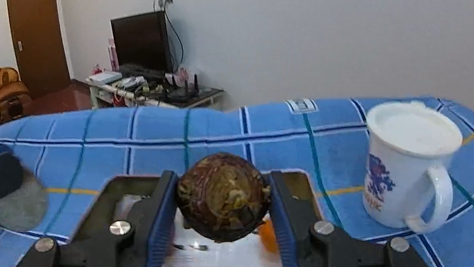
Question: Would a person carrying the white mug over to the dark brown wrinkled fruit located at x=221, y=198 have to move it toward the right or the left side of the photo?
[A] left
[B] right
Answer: [A] left

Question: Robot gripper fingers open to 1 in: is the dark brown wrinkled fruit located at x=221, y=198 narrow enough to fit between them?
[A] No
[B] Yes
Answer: [A] No

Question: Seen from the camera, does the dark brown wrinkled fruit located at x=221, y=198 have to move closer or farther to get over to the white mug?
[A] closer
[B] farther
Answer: [B] farther

